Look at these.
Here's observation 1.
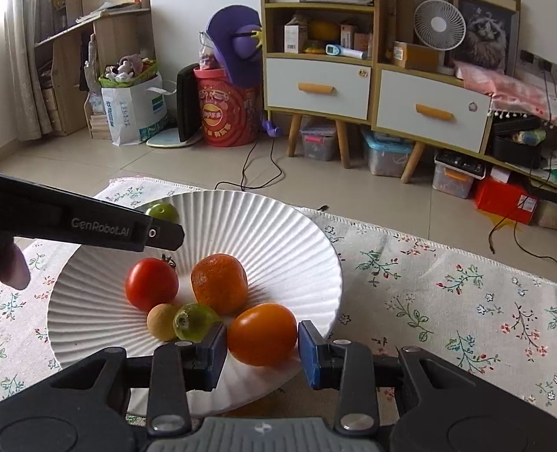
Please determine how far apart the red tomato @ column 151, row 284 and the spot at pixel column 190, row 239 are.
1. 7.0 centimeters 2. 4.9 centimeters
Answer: 1
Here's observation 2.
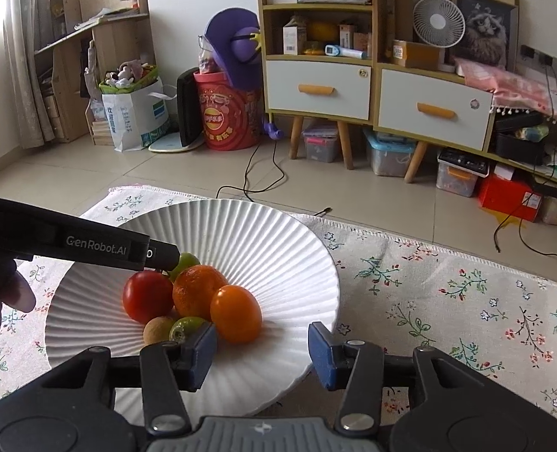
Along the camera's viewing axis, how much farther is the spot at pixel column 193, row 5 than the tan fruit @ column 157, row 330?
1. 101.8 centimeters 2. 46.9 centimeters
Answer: 1
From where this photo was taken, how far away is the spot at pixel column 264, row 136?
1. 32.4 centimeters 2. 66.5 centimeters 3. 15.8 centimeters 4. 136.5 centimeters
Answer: 4
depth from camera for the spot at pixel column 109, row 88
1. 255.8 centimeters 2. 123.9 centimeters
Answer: 2
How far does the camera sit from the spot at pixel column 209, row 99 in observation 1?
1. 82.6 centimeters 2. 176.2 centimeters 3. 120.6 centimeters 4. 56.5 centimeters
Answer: 3
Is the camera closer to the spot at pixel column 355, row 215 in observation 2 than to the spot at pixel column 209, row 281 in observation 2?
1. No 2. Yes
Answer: 1
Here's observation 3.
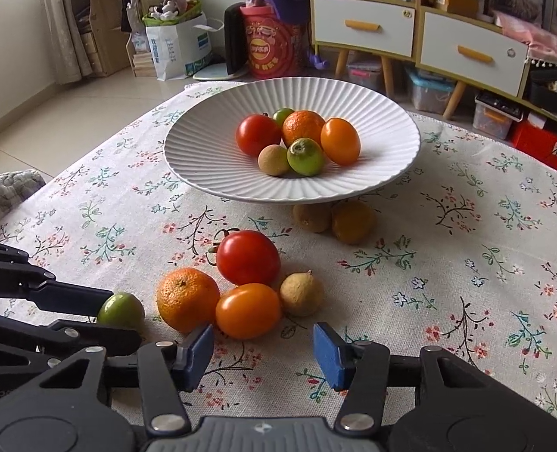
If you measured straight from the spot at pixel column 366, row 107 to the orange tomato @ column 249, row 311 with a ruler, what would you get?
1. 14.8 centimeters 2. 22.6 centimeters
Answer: 2
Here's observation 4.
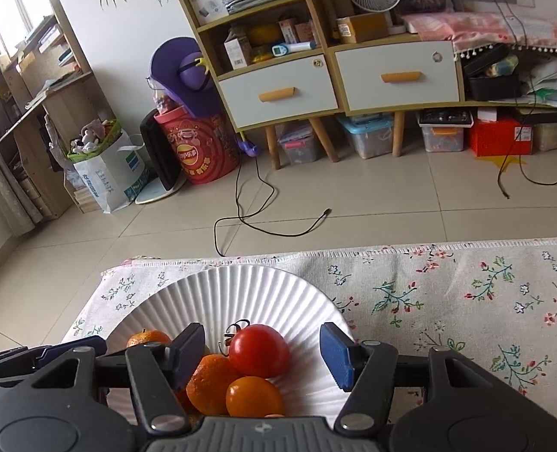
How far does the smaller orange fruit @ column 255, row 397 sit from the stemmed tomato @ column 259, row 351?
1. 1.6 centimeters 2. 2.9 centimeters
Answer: 2
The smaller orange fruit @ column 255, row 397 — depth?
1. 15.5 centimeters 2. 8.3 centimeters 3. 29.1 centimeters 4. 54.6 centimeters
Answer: 1
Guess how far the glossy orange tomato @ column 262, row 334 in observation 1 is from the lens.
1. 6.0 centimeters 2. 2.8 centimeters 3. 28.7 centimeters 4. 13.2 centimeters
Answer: 4
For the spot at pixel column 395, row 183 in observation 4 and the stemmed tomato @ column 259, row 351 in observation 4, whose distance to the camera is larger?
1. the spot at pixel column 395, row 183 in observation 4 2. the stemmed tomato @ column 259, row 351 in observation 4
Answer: 1
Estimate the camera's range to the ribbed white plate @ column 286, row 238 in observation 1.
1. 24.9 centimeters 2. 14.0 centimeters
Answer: 1
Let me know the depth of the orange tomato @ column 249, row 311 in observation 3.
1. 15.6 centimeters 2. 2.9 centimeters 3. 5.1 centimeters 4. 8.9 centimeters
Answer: 1
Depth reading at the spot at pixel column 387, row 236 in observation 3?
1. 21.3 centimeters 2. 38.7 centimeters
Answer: 1
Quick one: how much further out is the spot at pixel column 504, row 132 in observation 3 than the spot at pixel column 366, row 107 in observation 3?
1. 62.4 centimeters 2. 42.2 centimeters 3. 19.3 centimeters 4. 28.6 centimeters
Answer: 1
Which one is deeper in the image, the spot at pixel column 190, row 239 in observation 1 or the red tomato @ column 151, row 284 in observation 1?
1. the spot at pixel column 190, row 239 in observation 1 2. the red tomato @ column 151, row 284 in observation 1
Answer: 1
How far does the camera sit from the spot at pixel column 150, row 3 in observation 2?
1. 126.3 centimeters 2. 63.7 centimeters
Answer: 1
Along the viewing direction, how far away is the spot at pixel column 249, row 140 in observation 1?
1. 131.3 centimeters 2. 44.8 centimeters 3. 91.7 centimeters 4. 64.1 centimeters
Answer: 1
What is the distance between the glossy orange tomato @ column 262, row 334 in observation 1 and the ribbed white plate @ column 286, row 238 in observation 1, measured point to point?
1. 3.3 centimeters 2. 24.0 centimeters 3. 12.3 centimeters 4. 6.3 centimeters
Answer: 3
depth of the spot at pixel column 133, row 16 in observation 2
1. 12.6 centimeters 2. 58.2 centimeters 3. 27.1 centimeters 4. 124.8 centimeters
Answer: 4
